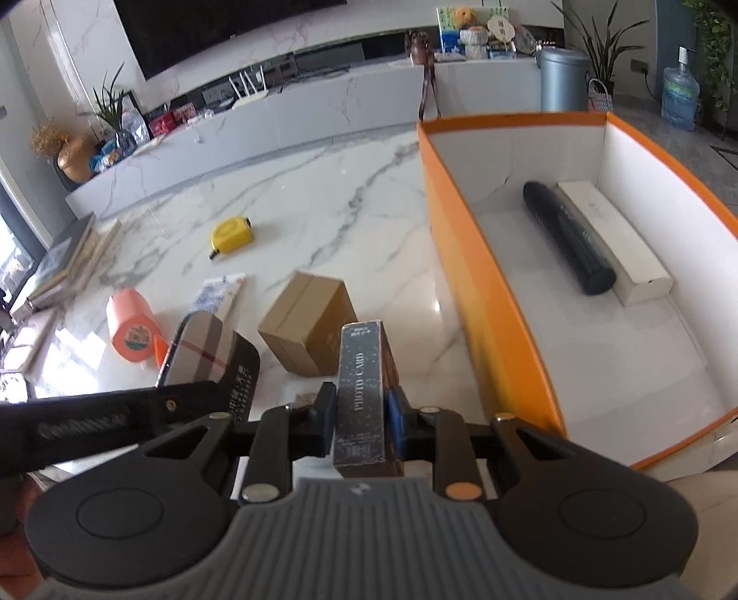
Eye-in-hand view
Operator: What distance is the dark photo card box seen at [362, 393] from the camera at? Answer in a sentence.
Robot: The distance from the camera to the dark photo card box seen at [362, 393] comes out to 5.5 in.
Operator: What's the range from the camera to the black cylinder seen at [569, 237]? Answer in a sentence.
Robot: The estimated depth of the black cylinder seen at [569, 237] from the camera is 10.6 in.
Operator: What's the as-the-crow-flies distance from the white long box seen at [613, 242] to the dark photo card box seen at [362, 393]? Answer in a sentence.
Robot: The distance separating the white long box seen at [613, 242] and the dark photo card box seen at [362, 393] is roughly 10.8 in.
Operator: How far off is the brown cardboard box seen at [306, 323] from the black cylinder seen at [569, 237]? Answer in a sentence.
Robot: Between the black cylinder seen at [569, 237] and the brown cardboard box seen at [306, 323], the distance is 9.5 in.
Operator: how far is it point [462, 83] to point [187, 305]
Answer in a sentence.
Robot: The distance separating point [462, 83] and point [187, 305] is roughly 65.7 in.
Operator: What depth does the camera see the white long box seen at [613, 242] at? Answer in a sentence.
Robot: Measured from the camera, the white long box seen at [613, 242] is 10.0 in away.
